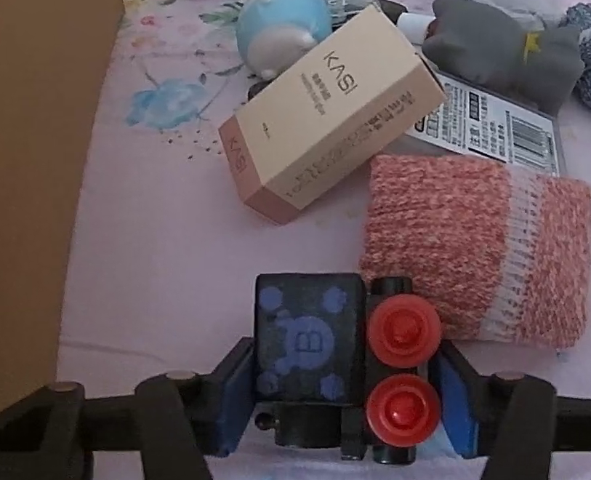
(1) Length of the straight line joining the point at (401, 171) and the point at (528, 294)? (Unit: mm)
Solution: It comes to 59 millimeters.
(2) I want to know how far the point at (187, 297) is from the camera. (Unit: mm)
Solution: 185 millimeters or so.
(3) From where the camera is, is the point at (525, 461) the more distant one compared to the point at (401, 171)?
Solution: No.
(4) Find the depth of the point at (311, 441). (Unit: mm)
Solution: 137 millimeters.
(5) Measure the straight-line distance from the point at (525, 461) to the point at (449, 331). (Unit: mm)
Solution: About 95 millimeters.
